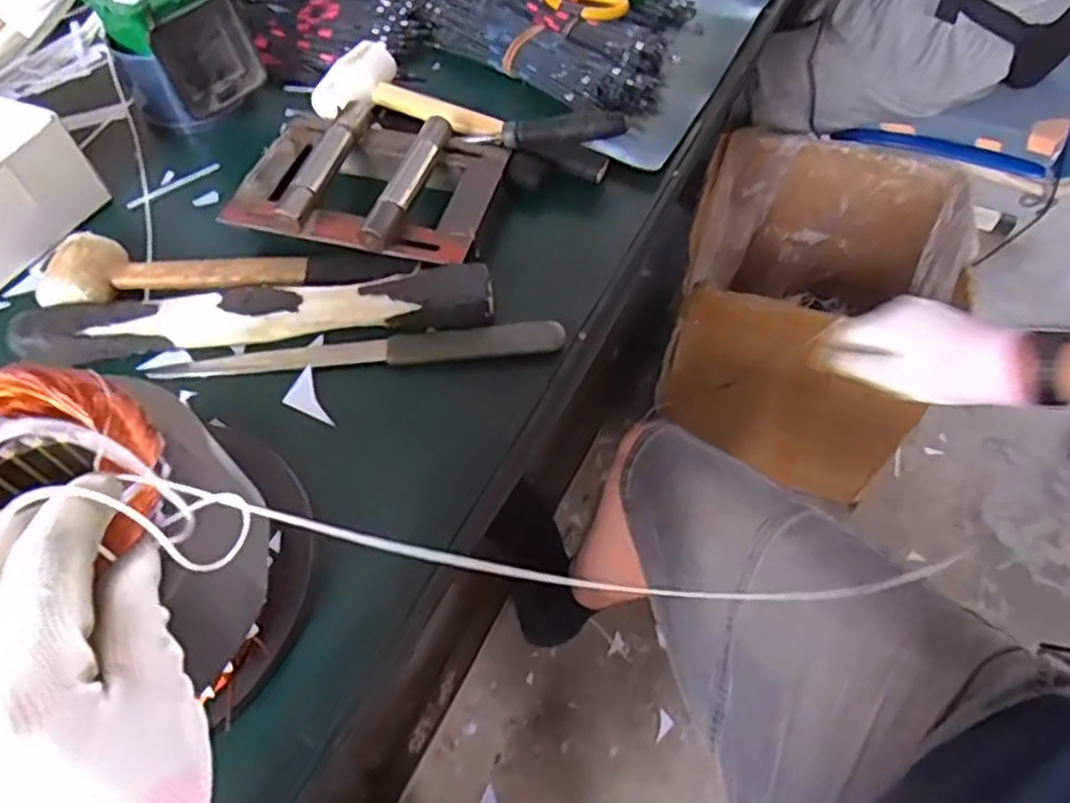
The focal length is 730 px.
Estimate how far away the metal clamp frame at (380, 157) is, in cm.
57.7
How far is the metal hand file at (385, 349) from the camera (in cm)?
50.5
